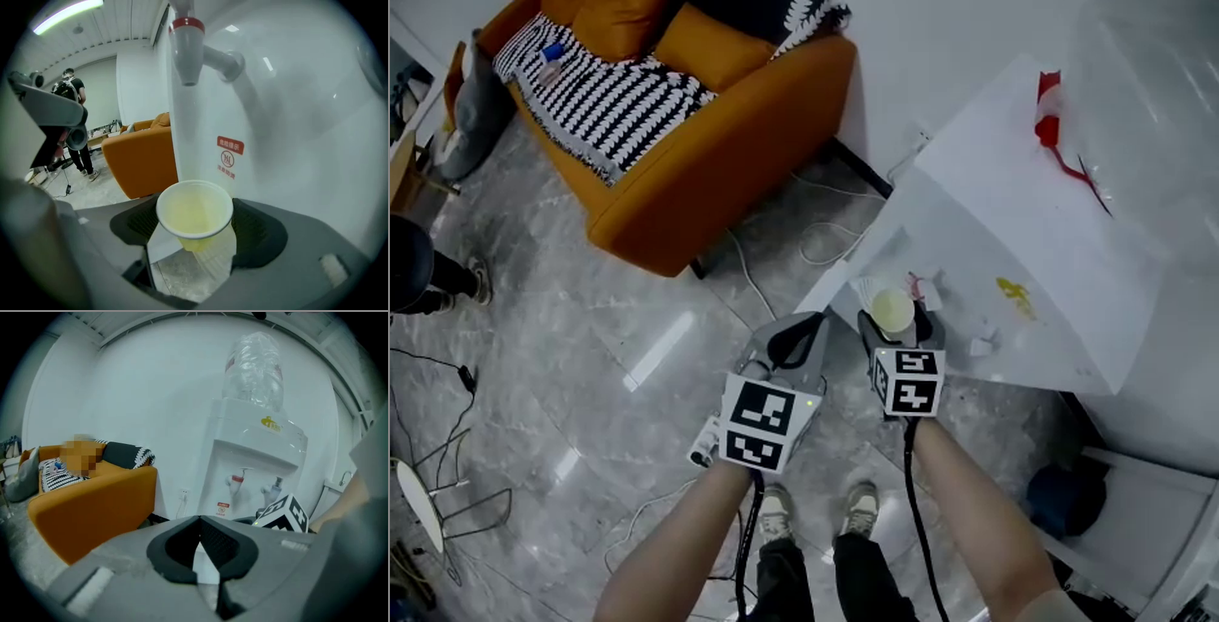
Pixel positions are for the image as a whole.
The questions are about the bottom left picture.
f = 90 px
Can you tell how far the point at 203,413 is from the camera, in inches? 20 inches
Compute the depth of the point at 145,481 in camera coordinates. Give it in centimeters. 49 centimeters
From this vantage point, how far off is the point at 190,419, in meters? 0.52 meters
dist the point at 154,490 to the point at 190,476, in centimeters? 28 centimeters
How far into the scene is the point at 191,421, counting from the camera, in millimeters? 524 millimeters
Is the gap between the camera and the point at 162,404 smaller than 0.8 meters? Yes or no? yes
